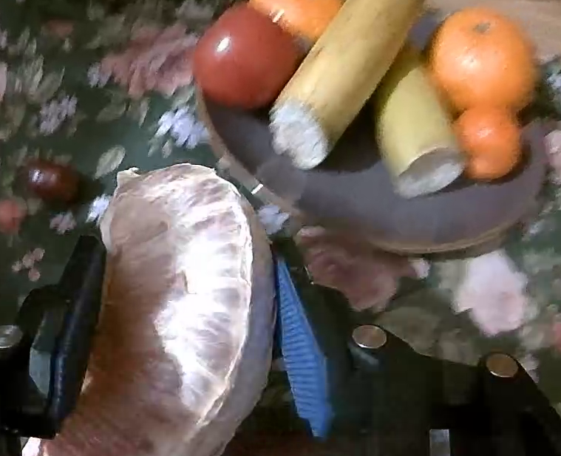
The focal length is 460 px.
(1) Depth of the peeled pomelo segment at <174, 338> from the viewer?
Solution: It's roughly 9.7 centimetres from the lens.
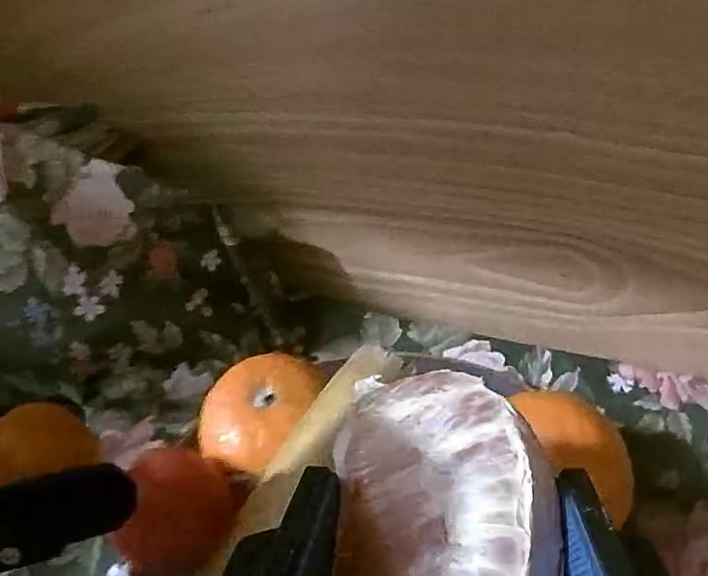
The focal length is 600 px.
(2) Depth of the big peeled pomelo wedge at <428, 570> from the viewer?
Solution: It's roughly 9.4 centimetres from the lens.
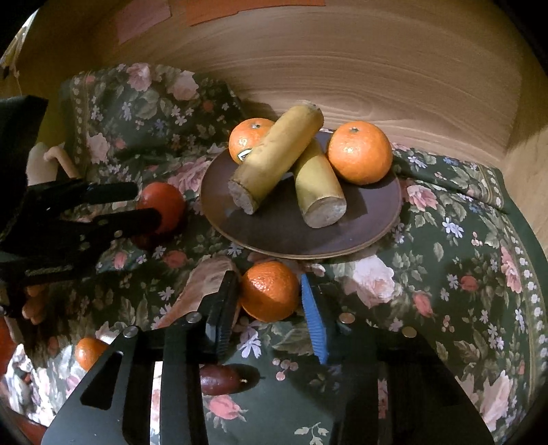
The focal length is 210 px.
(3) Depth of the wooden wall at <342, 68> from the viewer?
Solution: It's roughly 20.8 centimetres from the lens.
